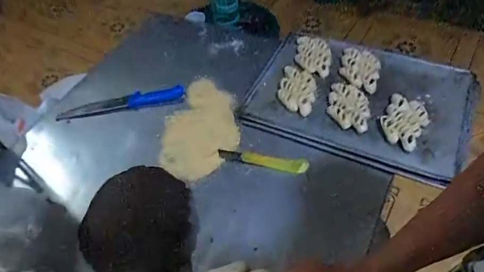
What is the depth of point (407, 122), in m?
0.737
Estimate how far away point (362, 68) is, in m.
0.836
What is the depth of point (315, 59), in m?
0.877
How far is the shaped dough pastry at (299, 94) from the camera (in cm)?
81.2
